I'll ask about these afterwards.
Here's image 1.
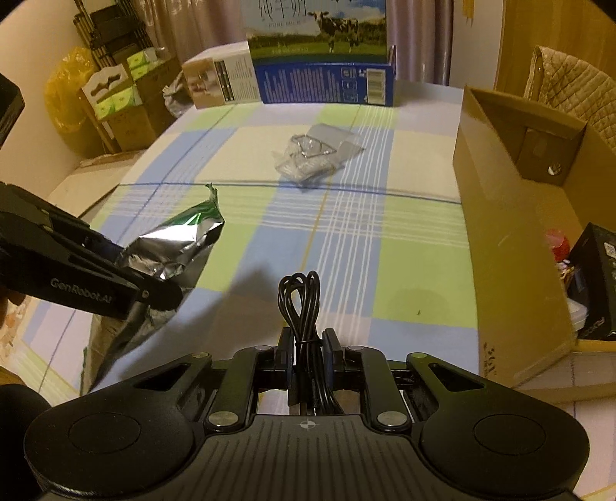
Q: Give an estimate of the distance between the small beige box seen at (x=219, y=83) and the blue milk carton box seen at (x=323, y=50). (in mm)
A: approximately 251 millimetres
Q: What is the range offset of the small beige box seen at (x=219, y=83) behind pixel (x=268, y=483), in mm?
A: approximately 492 millimetres
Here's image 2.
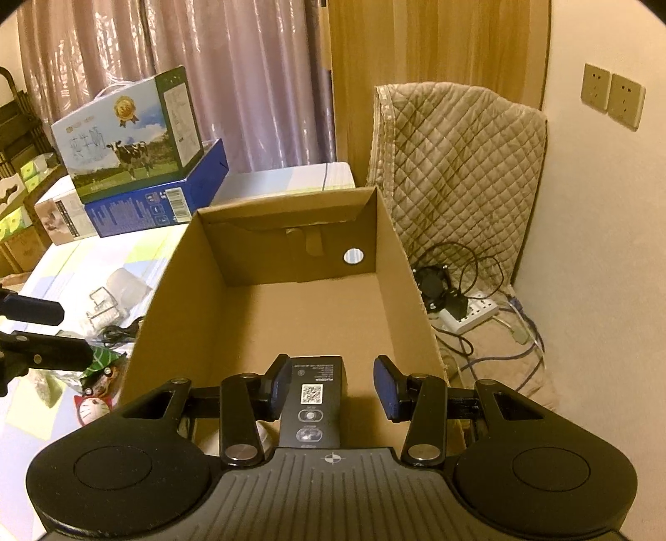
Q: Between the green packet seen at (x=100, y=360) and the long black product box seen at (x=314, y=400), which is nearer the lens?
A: the long black product box
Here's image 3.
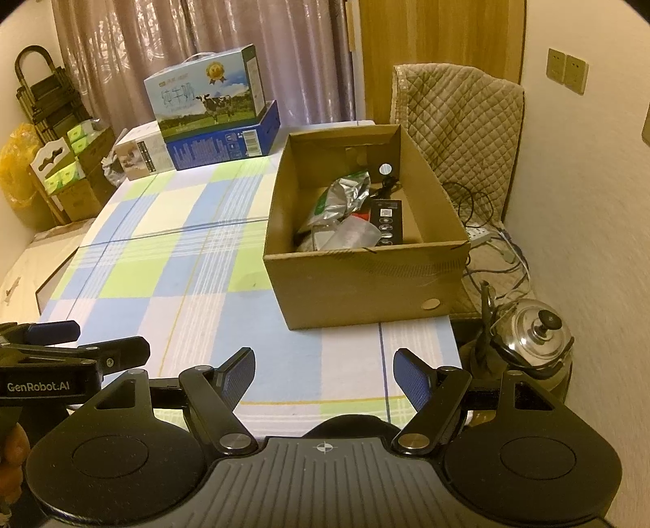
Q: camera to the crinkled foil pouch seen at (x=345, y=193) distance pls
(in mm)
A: approximately 504 millimetres
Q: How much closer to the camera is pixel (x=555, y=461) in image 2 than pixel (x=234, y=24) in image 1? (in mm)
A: 1103 millimetres
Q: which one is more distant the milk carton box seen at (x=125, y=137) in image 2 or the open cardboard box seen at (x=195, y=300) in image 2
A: the milk carton box
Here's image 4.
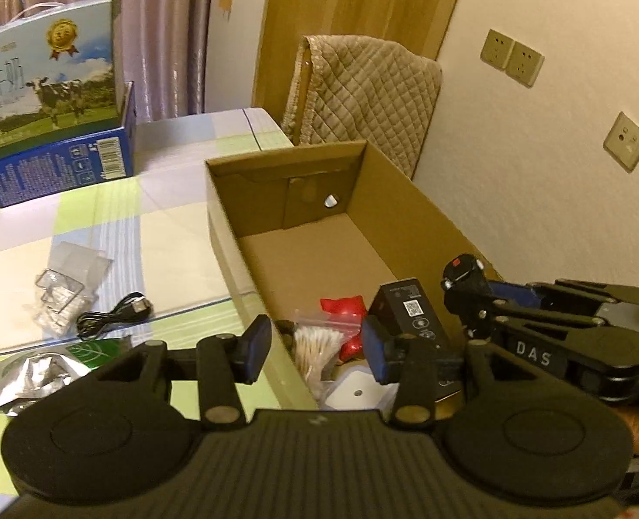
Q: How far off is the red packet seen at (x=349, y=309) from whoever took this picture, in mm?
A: approximately 330 millimetres
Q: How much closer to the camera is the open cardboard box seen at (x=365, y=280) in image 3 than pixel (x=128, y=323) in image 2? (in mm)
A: 68 millimetres
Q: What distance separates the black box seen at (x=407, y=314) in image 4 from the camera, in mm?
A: approximately 293 millimetres
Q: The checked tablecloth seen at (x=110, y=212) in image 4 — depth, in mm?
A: approximately 400 millimetres
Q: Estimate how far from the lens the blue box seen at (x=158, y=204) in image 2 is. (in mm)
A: approximately 508 millimetres
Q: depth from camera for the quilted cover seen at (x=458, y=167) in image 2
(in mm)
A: approximately 601 millimetres
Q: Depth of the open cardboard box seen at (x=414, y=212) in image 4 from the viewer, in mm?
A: approximately 359 millimetres
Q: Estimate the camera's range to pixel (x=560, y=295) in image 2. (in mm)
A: approximately 581 millimetres
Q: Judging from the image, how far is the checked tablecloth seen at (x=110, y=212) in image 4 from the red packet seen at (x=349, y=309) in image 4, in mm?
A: approximately 363 millimetres
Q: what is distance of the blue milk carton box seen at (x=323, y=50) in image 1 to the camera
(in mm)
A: approximately 425 millimetres
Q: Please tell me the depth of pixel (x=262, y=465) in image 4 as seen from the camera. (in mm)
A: approximately 48 millimetres
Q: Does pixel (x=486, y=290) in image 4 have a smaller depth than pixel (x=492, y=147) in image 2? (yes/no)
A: yes
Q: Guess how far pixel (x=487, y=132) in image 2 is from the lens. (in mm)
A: approximately 548 millimetres
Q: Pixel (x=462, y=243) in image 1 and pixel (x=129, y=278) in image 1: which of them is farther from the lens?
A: pixel (x=462, y=243) in image 1
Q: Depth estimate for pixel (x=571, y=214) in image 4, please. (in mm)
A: approximately 535 millimetres
